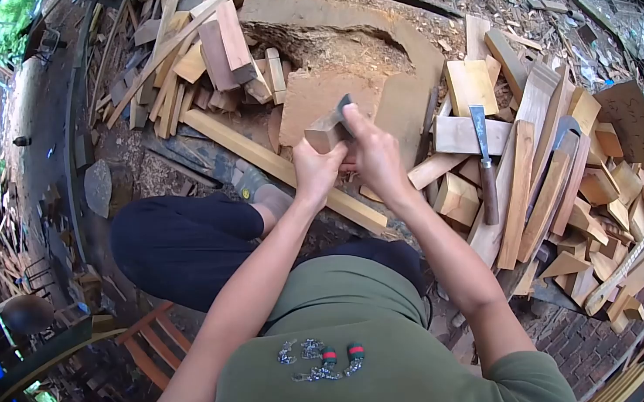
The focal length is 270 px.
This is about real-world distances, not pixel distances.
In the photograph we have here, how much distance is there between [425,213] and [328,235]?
1.020m

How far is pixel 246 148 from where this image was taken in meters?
0.623

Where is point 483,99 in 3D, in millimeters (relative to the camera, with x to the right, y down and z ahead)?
(377, -238, 514)

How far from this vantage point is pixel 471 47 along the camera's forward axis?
0.525 meters

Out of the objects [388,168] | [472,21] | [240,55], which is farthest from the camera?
[472,21]

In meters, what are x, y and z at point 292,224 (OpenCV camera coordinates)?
(-0.040, 0.032, 0.354)

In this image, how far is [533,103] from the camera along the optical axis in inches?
17.58

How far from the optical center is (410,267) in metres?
0.468

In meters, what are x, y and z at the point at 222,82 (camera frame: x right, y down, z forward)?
(-0.212, -0.246, 0.497)

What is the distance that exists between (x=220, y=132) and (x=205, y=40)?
23.5cm

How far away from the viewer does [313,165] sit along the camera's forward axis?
37.5 centimetres

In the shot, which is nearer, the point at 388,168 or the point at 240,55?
the point at 388,168

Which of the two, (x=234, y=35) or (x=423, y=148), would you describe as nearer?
(x=234, y=35)

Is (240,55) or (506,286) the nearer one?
(240,55)

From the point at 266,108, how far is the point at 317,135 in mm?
335

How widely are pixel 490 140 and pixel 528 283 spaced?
46.0cm

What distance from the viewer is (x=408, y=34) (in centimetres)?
44.9

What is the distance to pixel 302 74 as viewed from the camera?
47.1 cm

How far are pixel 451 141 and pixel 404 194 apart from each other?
0.254 m

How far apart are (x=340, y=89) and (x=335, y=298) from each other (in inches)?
14.11

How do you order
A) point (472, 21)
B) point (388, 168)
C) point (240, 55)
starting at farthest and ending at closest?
1. point (472, 21)
2. point (240, 55)
3. point (388, 168)

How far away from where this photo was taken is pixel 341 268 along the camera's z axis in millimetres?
362

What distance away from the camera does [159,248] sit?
301 millimetres
